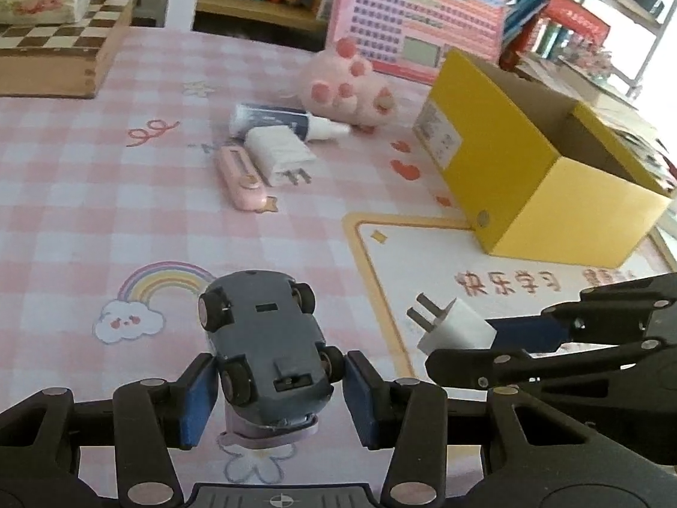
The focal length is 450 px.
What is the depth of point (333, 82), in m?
0.431
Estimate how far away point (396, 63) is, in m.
0.636
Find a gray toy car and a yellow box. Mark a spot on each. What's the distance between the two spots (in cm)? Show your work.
Gray toy car: pixel (277, 364), depth ≈ 14.3 cm
Yellow box: pixel (544, 182), depth ≈ 32.0 cm
Offset across the image ≈ 23.4 cm
Depth offset = 32.0 − 14.3 = 17.7 cm
Distance = √(offset across the image² + depth offset²) = √(23.4² + 17.7²) = 29.3 cm
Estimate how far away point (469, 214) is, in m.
0.413
